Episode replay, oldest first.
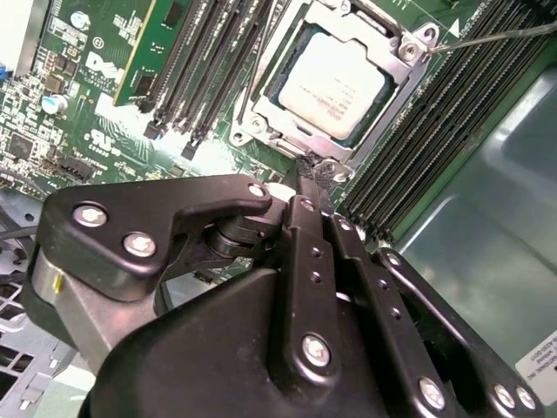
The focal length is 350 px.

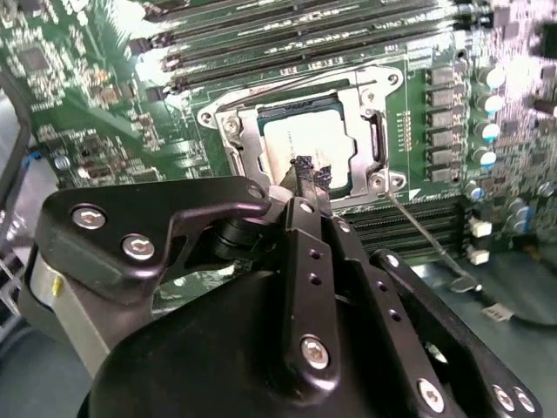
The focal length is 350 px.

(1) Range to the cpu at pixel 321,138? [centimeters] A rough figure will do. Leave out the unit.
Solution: 17
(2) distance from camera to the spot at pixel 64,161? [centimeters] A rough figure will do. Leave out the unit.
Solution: 19
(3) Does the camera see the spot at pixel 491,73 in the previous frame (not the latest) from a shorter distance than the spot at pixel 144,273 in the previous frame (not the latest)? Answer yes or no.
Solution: No.
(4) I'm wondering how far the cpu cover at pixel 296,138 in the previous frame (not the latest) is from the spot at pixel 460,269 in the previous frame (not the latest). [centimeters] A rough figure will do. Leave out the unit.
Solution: 11
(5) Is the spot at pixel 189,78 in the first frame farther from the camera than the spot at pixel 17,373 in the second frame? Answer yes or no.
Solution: No.
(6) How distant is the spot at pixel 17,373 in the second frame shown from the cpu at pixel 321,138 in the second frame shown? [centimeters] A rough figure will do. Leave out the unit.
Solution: 24
